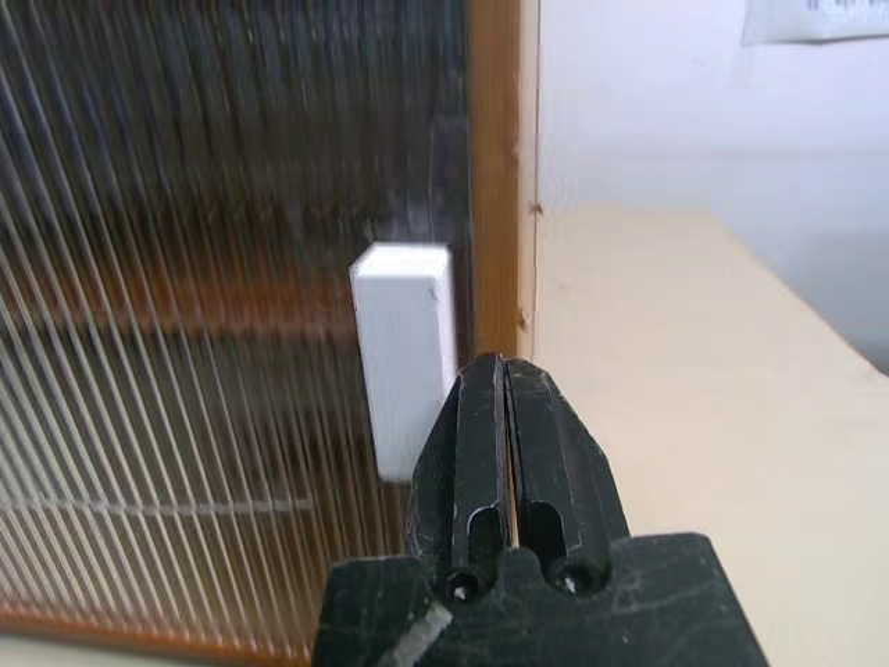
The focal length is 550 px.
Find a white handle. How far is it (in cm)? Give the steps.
Pixel: (404, 353)
Edges: (362, 365), (458, 359)
Apparent size = sqrt((458 - 362)**2 + (365 - 359)**2) = 96 px
Real size ~ 2.1 cm
Depth = focal length * real size / apparent size = 550 * 2.1 / 96 = 12.0 cm
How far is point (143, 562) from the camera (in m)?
0.192
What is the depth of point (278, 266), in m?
0.132
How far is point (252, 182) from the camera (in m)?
0.130
